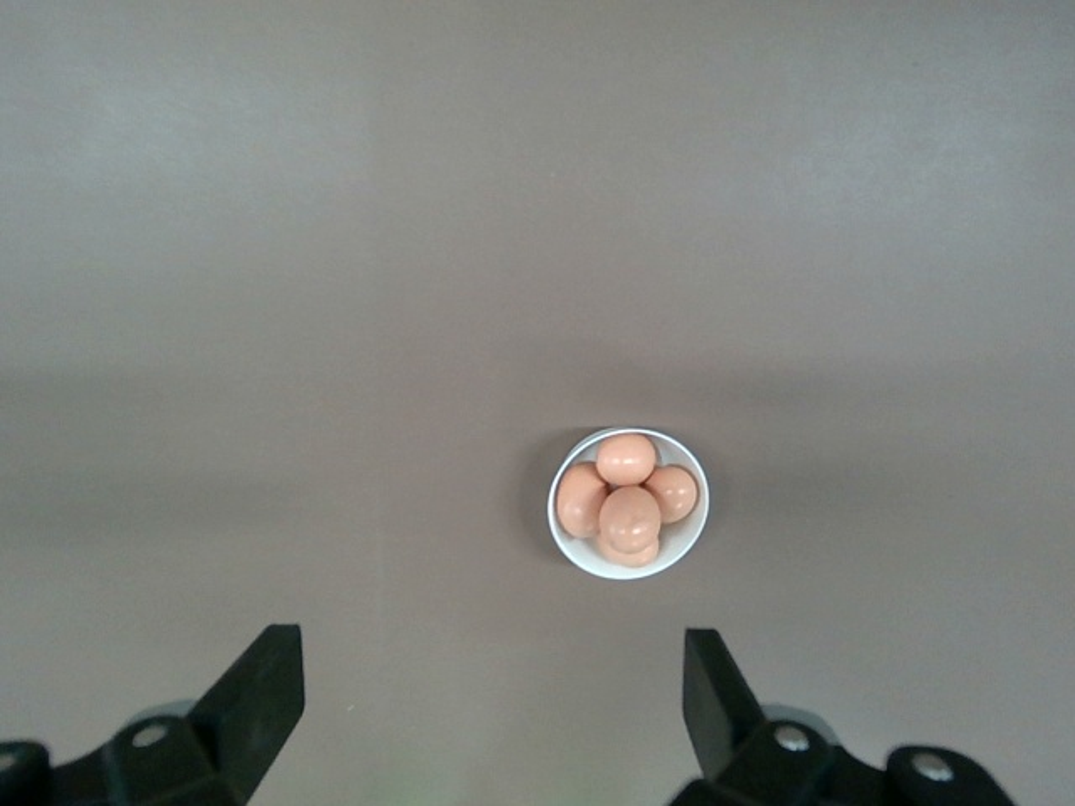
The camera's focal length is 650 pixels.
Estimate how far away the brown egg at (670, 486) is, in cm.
47.3
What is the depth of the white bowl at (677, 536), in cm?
48.2
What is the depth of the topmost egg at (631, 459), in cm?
48.2
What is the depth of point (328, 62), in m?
0.432
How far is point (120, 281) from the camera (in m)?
0.459
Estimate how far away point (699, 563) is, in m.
0.541
